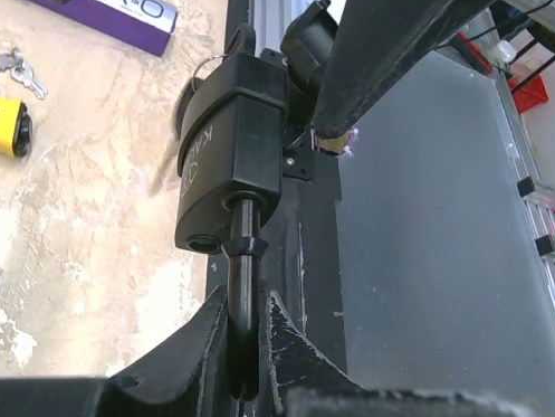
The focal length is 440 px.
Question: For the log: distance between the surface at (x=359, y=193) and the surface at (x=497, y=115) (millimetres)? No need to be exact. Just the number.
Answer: 468

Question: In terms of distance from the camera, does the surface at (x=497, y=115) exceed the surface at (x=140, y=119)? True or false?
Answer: true

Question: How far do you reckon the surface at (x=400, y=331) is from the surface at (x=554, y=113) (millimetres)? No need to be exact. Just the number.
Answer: 2649

